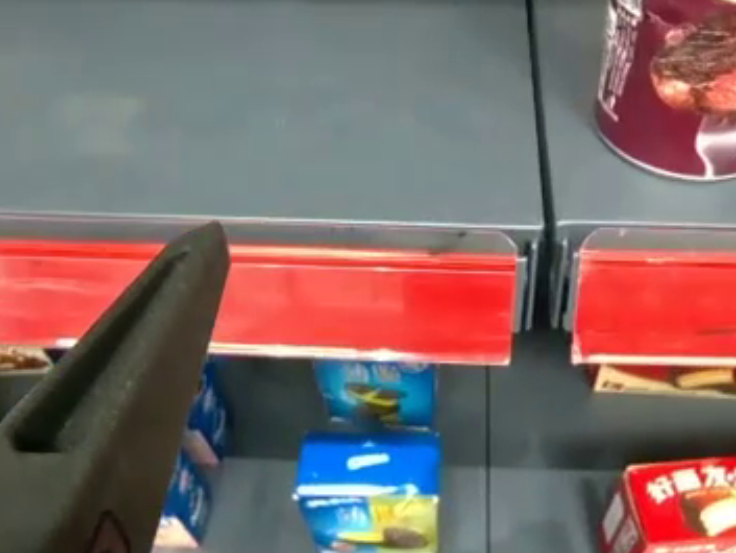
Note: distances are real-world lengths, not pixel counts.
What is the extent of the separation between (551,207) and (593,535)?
0.411m

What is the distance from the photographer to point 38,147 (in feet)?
0.866

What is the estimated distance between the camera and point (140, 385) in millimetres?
90

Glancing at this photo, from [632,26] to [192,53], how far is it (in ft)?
0.588

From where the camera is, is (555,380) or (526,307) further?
(555,380)

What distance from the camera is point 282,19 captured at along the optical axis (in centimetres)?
30.2

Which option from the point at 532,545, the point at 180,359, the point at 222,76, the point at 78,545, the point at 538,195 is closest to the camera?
the point at 78,545

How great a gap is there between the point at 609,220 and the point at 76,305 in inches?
7.16

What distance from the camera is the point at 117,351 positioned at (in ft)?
0.307

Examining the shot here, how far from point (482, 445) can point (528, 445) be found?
4.0 cm

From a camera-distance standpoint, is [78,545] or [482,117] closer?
[78,545]

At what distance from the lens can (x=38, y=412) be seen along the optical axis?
84 millimetres

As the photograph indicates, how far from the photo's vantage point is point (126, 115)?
27.0 cm

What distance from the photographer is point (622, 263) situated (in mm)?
204

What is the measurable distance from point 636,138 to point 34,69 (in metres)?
0.241

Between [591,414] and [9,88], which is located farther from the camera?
[591,414]

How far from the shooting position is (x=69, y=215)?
241mm

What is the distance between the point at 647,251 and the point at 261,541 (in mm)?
453

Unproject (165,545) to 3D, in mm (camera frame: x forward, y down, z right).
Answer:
(565, 214, -158)

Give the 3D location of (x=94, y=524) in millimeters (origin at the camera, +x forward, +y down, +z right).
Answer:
(78, 27, -29)

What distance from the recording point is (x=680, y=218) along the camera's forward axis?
210mm

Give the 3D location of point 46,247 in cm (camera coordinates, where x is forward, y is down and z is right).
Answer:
(23.9, -1.0, -10.5)

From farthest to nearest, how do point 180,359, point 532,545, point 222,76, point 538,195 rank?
point 532,545, point 222,76, point 538,195, point 180,359
